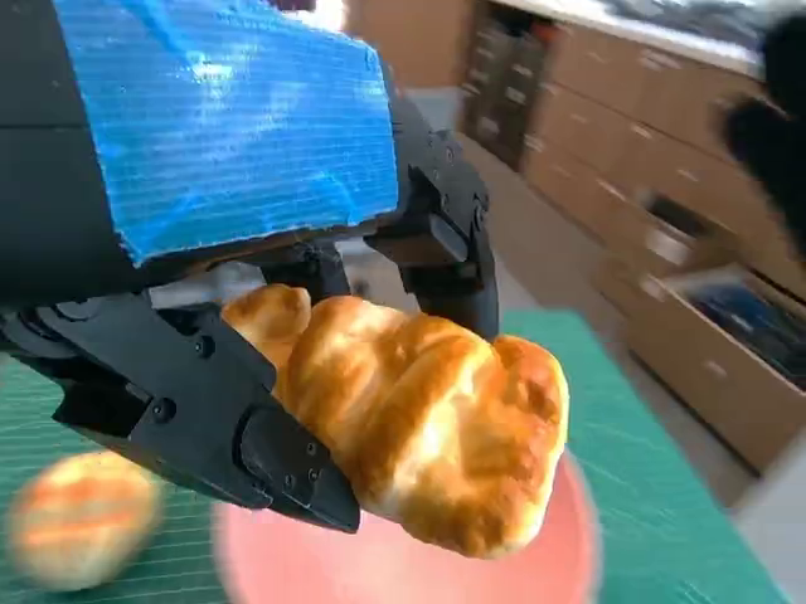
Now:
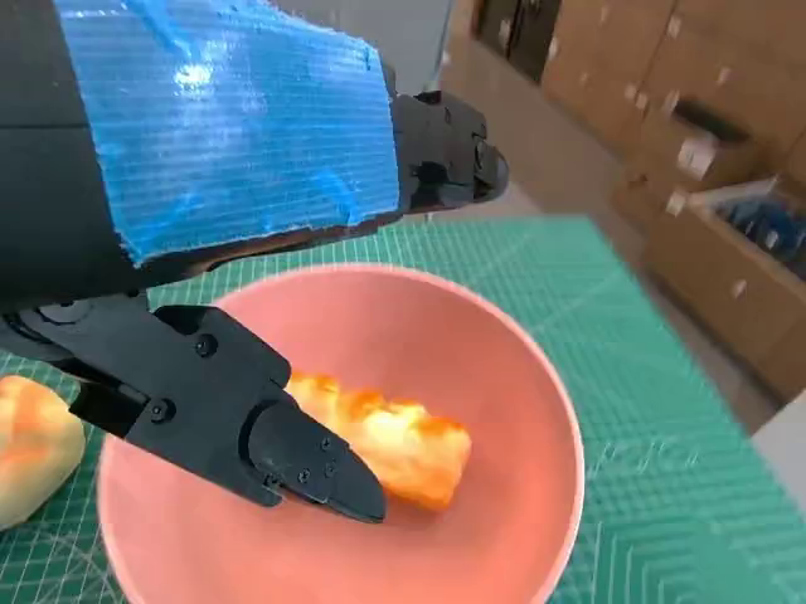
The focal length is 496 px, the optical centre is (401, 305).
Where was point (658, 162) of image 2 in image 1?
[634, 251]
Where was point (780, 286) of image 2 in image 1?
[752, 367]
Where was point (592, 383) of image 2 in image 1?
[587, 460]
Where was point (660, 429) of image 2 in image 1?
[647, 502]
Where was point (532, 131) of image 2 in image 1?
[517, 218]
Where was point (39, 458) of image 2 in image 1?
[132, 522]
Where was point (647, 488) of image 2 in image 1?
[638, 557]
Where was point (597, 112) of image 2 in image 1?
[577, 203]
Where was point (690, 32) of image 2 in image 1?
[656, 135]
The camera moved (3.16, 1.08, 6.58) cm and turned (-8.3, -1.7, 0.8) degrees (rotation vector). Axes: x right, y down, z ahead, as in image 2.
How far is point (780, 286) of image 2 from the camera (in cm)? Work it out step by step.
In image 1: (752, 367)
Lens distortion: small
Without the rotation = (752, 367) rotated by (8.3, 1.7, -0.8) degrees = (772, 290)
Shift in x = 772 − 780 = -8 px, too small to triangulate
Depth ≈ 113.8 cm
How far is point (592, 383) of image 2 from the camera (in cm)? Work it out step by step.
In image 1: (587, 460)
Lens distortion: small
Without the rotation = (587, 460) rotated by (8.3, 1.7, -0.8) degrees = (599, 383)
Shift in x = 599 − 592 = 7 px, too small to triangulate
Depth ≈ 35.9 cm
